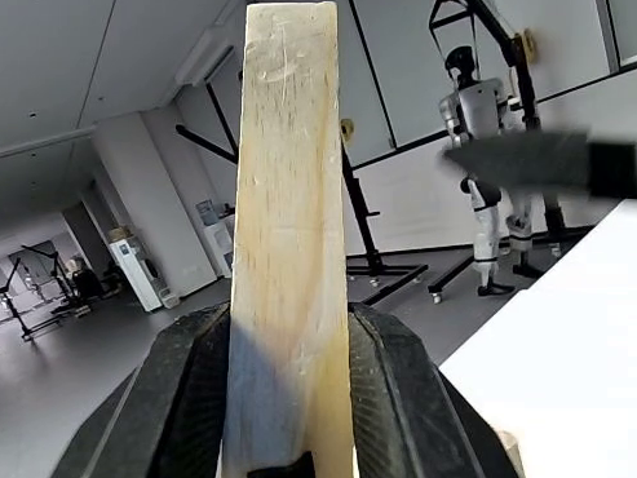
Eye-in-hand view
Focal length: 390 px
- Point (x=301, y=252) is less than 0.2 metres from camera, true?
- Yes
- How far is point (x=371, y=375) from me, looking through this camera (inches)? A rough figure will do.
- Approximately 3 inches
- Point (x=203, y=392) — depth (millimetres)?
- Approximately 66 millimetres
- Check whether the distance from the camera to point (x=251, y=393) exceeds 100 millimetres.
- No
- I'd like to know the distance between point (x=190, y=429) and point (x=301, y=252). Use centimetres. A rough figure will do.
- Approximately 5 centimetres
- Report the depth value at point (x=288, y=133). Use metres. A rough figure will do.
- Approximately 0.11 metres
